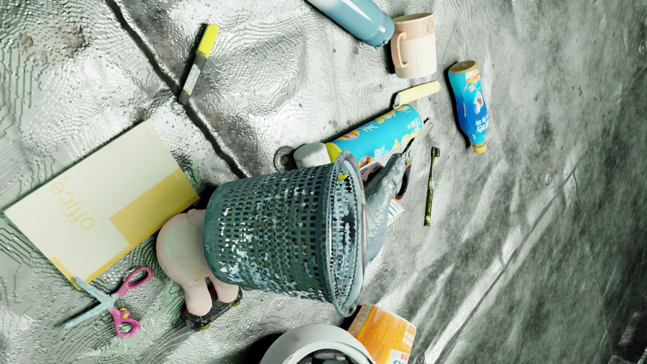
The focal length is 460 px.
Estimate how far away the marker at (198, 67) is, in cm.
66.2
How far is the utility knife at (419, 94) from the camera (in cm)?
96.3
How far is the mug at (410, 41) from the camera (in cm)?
86.6
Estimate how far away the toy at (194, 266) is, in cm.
70.0
